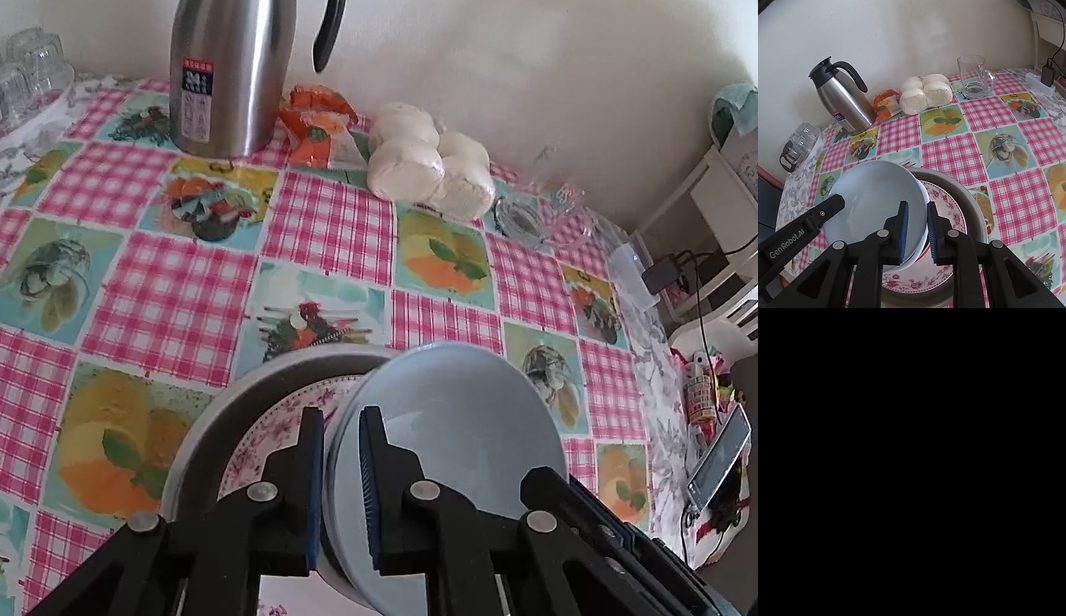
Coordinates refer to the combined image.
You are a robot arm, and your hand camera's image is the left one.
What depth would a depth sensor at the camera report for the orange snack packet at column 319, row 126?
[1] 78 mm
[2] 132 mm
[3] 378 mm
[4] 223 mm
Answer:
[3]
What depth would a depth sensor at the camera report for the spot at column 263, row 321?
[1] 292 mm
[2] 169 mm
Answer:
[1]
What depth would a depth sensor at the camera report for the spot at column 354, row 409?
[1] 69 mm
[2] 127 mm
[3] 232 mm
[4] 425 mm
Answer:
[2]
